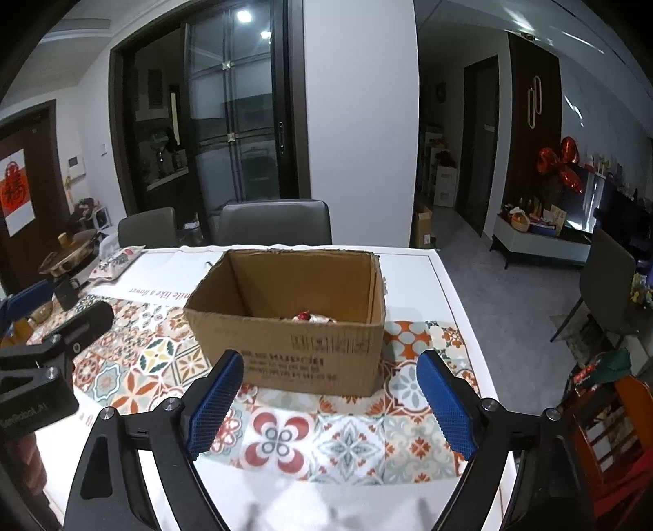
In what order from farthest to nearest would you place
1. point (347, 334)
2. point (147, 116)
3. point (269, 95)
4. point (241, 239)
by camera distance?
point (147, 116) > point (269, 95) > point (241, 239) > point (347, 334)

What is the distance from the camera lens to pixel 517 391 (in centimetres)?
96.4

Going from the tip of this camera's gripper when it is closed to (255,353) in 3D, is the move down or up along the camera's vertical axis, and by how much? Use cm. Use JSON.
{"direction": "down", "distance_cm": 4.9}

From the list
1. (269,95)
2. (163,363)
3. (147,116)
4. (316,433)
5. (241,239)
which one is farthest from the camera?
(147,116)

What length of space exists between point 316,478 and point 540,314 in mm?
1974

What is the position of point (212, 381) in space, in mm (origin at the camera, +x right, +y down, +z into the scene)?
(-45, 38, 83)

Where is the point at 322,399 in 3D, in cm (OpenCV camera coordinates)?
(-1.2, 16.5, 32.6)

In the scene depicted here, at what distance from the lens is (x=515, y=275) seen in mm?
1816

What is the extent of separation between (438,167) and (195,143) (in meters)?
2.935

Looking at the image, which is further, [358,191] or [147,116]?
[147,116]

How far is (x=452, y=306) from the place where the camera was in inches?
18.66

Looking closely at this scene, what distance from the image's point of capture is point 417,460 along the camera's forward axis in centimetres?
24.0

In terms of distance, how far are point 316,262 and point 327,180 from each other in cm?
109.7

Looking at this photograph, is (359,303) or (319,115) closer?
(359,303)

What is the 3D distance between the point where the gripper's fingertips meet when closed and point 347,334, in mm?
116

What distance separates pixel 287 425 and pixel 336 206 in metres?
1.285

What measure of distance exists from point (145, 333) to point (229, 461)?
34.5 cm

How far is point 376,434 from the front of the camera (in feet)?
0.912

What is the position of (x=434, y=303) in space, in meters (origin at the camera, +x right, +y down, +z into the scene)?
(0.214, 0.045, 0.487)

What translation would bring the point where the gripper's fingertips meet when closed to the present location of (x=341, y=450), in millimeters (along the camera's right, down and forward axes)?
(12, 173, 133)

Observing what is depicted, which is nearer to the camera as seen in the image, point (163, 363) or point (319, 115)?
point (163, 363)

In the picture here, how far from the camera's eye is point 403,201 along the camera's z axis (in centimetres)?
135.3

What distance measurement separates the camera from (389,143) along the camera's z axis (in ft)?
3.845

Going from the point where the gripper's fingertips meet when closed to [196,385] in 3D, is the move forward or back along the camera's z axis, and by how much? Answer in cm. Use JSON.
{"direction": "back", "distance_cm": 5.0}

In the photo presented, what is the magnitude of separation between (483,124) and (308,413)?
3189mm

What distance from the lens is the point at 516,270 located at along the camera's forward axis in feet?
6.135

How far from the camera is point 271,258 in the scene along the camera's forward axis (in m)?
0.372
